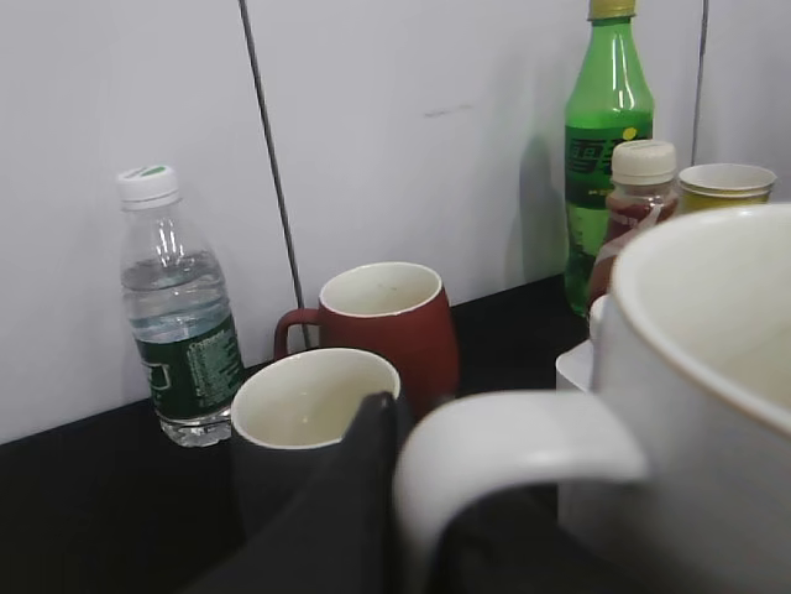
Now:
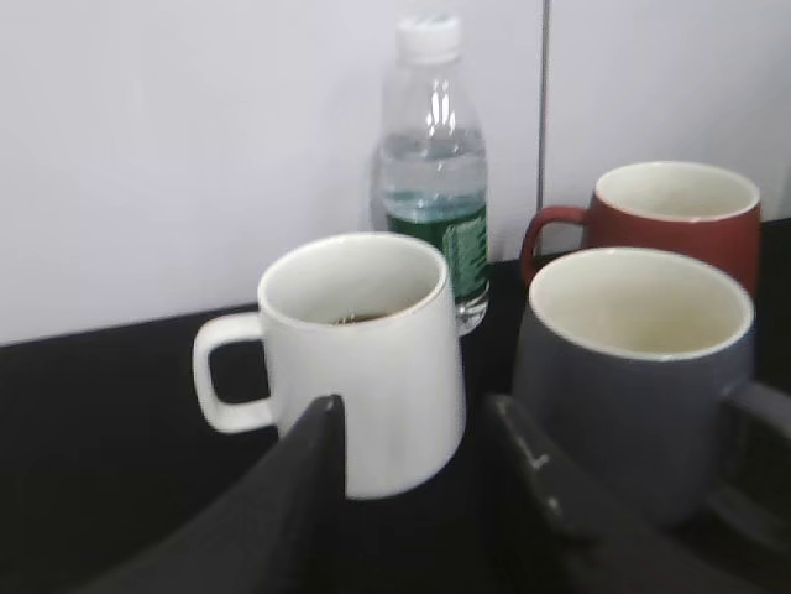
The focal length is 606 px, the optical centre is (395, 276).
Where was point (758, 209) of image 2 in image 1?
[443, 295]
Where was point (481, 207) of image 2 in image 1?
[223, 320]
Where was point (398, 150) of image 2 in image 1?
[134, 282]
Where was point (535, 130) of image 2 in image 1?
[282, 241]
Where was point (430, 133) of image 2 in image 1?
[161, 264]
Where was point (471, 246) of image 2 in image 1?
[217, 358]
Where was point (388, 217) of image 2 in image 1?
[137, 340]
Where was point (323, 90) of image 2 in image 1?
[65, 229]
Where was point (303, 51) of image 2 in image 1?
[38, 197]
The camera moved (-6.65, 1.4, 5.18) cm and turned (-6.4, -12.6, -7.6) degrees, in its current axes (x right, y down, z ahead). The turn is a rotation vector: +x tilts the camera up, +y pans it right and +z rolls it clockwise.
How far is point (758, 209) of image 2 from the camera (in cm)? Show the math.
Same point in image 1: (443, 295)
Lens distortion: small
With the camera's turn undone = (443, 295) rotated by (6.4, 12.6, 7.6) degrees = (583, 242)
Shift in x = 583 - 758 = -175 px
Pixels from centre = 583 - 395 = 188 px
Depth = (focal length * move right - pixels from centre * move ahead) / shift = (606 * (-6.65) - 188 * 5.18) / (-175) = (-4029.9 - 973.84) / (-175) = -5003.74 / (-175) = 28.6 cm
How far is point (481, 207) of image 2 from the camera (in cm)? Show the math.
Same point in image 1: (223, 320)
Lens distortion: small
With the camera's turn undone = (223, 320) rotated by (6.4, 12.6, 7.6) degrees = (361, 238)
Shift in x = 361 - 481 = -120 px
Pixels from centre = 361 - 395 = -34 px
Depth = (focal length * move right - pixels from centre * move ahead) / shift = (606 * (-6.65) - (-34) * 5.18) / (-120) = (-4029.9 - (-176.12)) / (-120) = -3853.78 / (-120) = 32.1 cm
